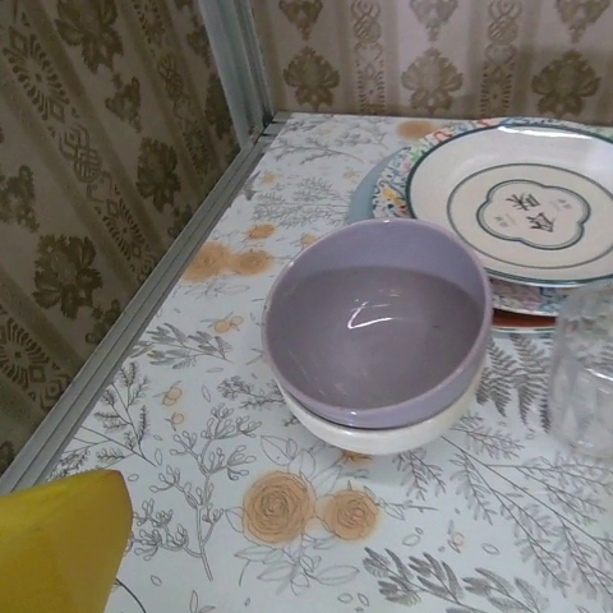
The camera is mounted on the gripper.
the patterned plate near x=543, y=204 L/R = Right
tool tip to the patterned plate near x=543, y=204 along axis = 32.0 cm
